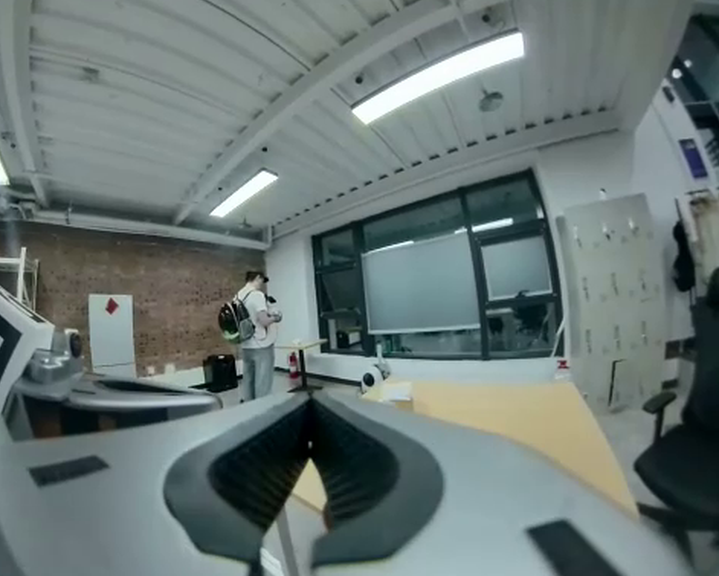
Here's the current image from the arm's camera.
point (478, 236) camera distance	69.9 in
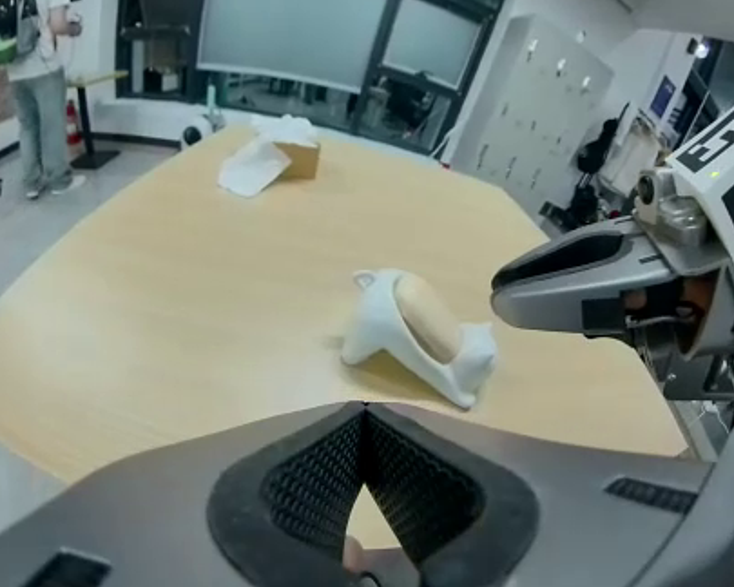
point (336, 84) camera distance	53.0 in
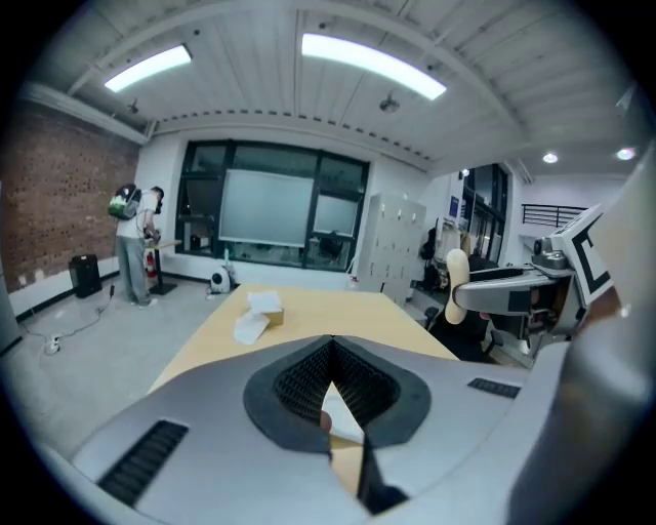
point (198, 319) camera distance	35.2 in
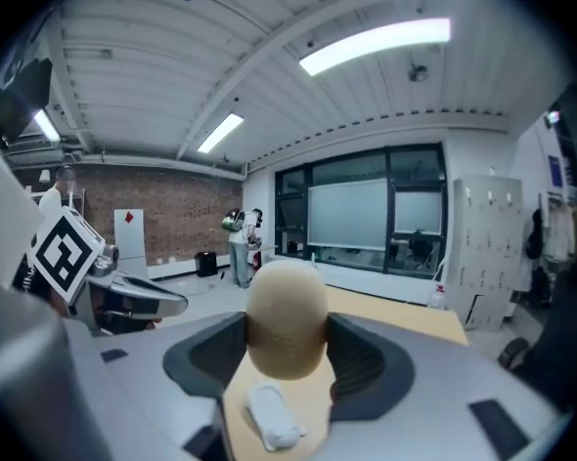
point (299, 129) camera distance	58.5 in
